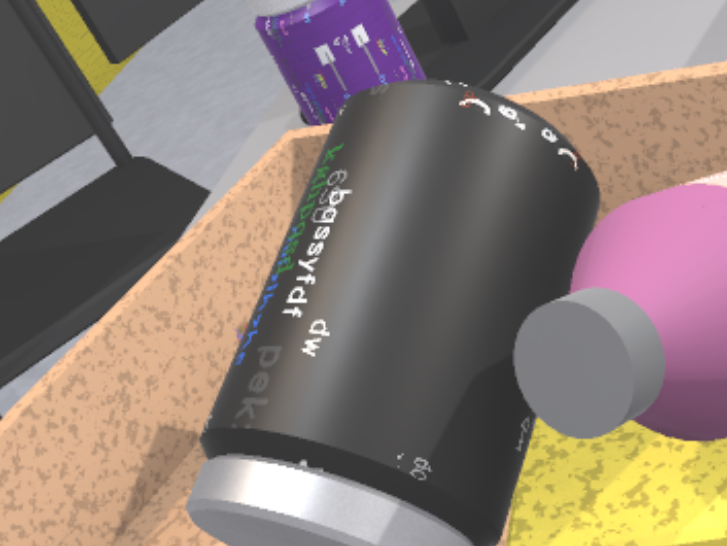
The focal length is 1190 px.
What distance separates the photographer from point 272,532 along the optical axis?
305mm

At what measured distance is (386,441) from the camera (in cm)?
29.2

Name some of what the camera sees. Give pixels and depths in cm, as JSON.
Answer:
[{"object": "jar", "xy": [396, 347], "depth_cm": 30.1}]

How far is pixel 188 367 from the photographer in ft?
1.803

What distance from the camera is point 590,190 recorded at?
13.60 inches

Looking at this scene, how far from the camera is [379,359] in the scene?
0.983ft
